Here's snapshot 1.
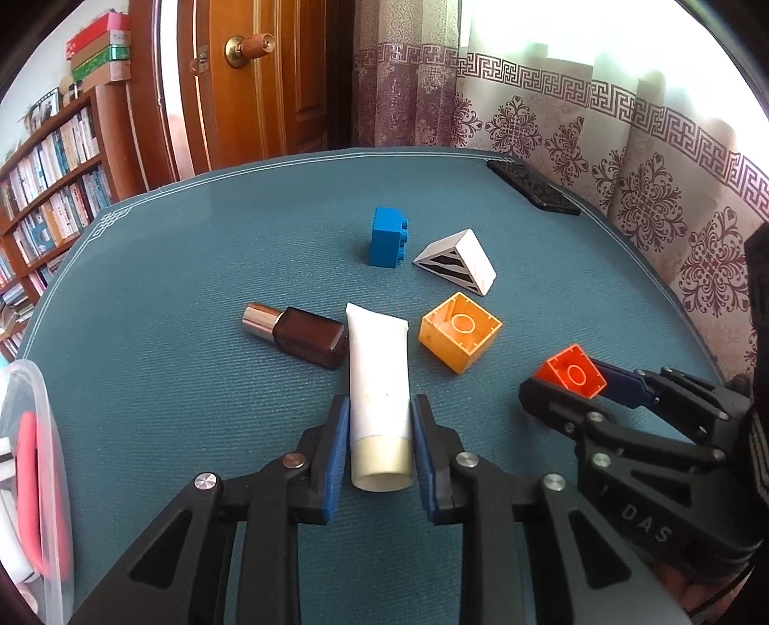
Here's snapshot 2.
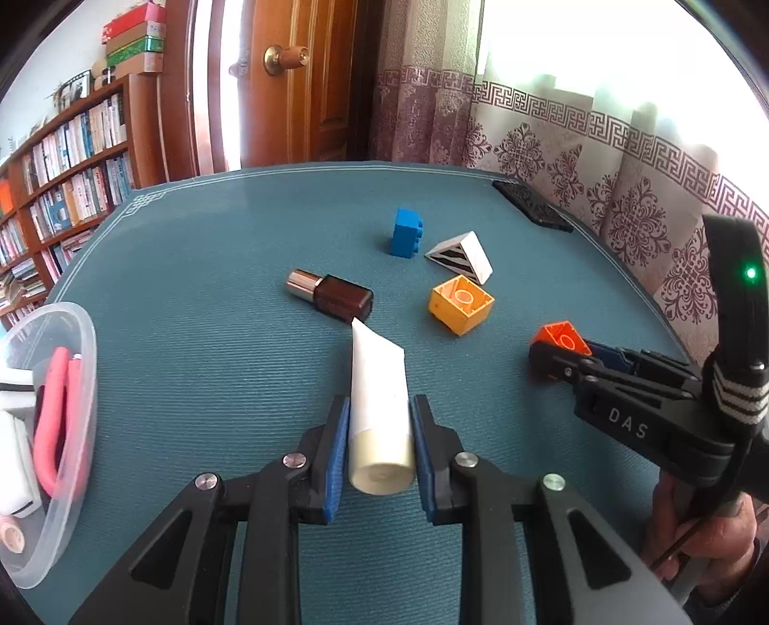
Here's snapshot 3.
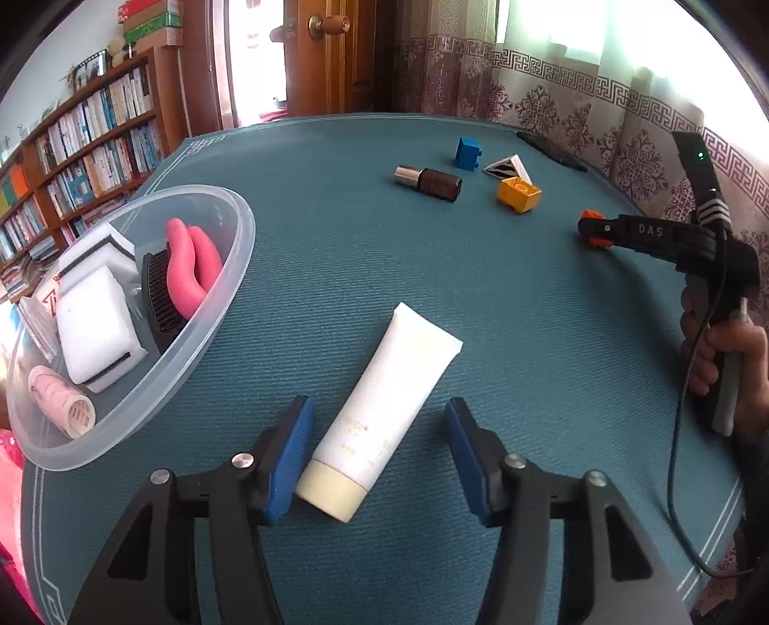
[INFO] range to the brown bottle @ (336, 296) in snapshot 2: 184 mm
